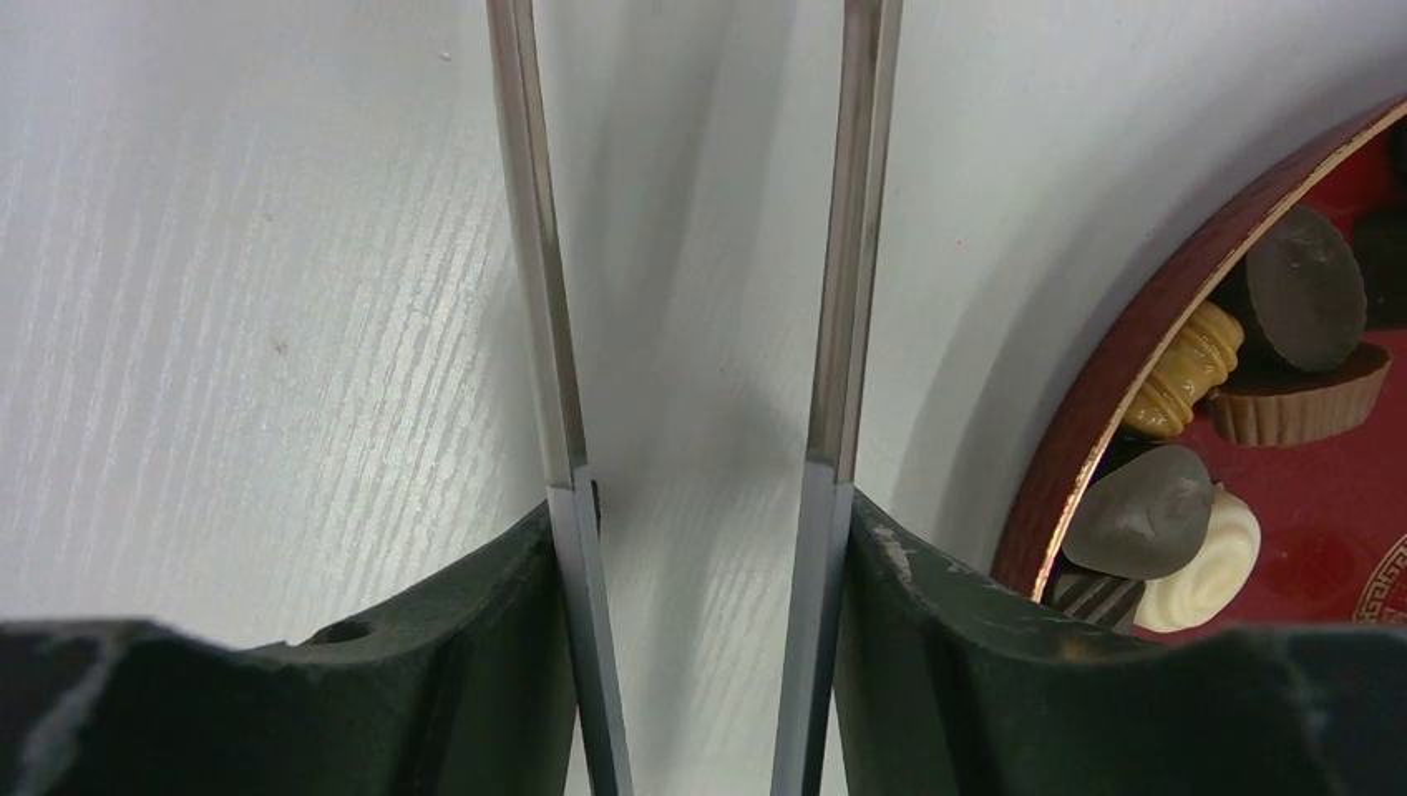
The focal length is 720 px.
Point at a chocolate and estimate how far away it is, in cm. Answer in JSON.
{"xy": [1276, 407], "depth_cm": 14.8}
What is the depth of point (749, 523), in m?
0.159
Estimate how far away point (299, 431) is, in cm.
13.9
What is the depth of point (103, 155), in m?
0.123
